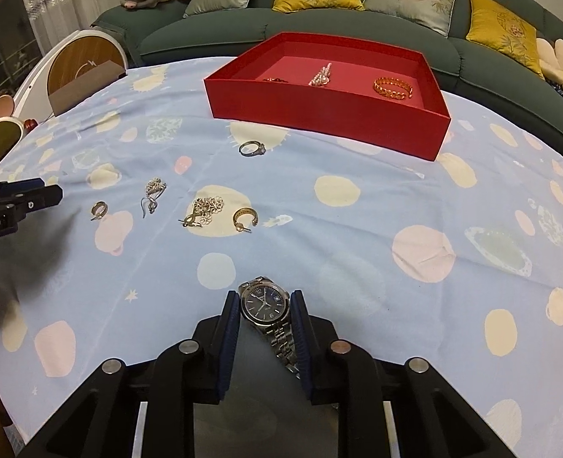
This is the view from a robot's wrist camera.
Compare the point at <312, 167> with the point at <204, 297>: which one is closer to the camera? point at <204, 297>
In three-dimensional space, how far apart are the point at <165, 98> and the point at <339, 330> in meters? 0.353
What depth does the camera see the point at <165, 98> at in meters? 0.306
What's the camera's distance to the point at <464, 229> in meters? 0.163
